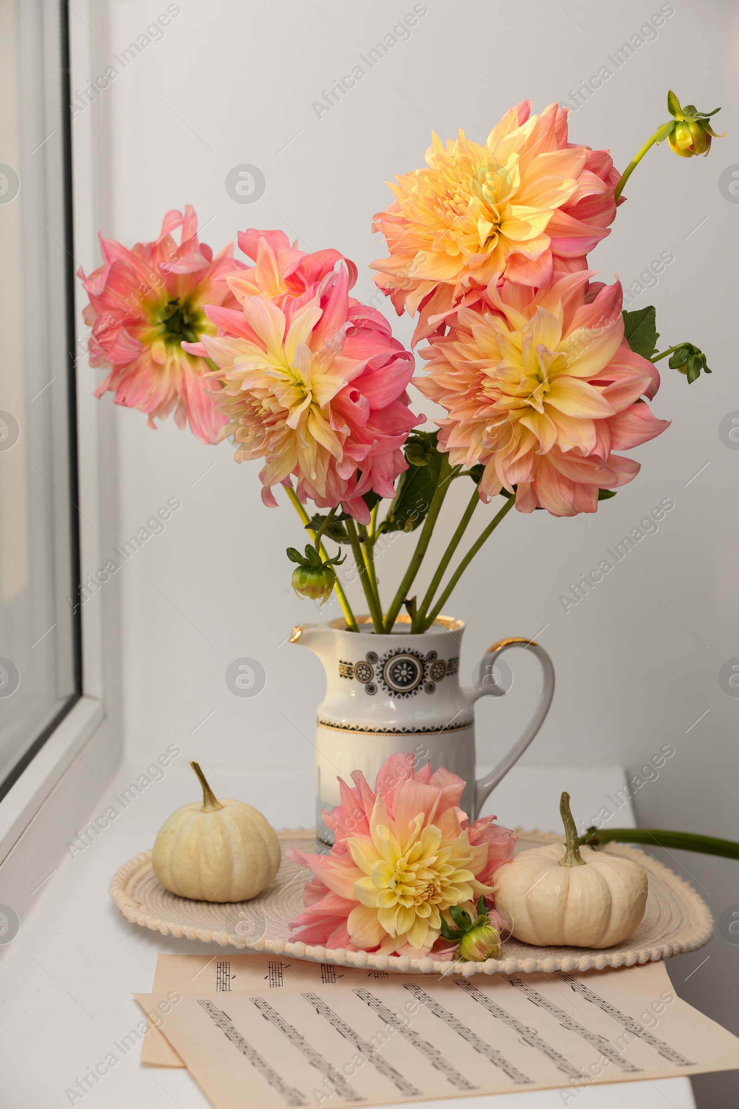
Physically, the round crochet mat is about 0.36 m in length.
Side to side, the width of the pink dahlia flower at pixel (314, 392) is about 0.15 m.
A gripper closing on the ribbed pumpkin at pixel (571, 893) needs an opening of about 0.09 m.
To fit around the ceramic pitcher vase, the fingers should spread 0.15 m.
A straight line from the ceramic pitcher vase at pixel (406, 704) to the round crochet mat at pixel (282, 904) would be 0.15 m long.
